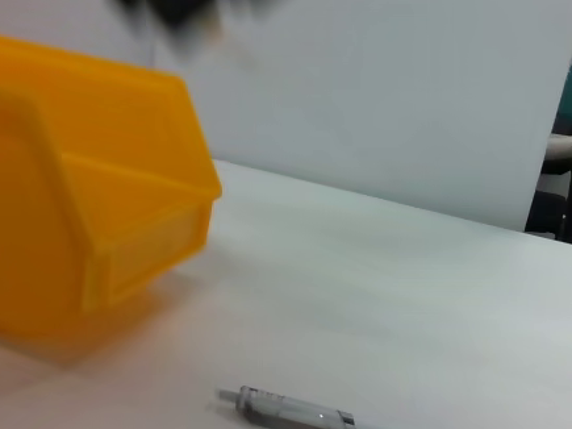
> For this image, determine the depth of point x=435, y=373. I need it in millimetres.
425
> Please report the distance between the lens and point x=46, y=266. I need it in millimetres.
358
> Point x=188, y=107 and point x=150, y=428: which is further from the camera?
point x=188, y=107
